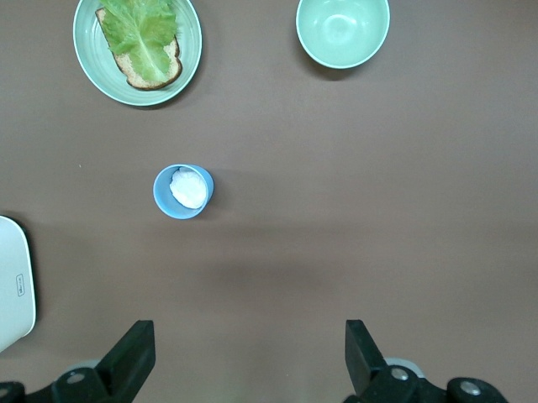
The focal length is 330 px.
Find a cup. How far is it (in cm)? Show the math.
Location: (163, 196)
Edge pixels: (153, 191), (212, 191)
Apparent span = 212 - 153 = 59 px
Actual span ≈ 8.6 cm
Depth = focal length × actual span / apparent span = 330 × 8.6 / 59 = 48.1 cm
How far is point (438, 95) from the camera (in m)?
0.54
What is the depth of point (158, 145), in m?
0.55
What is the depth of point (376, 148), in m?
0.55
